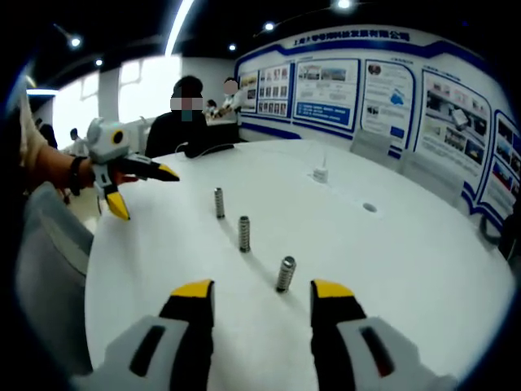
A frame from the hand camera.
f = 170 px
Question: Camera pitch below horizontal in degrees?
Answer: 29

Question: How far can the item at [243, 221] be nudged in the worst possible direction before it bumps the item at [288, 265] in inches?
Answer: 2.7

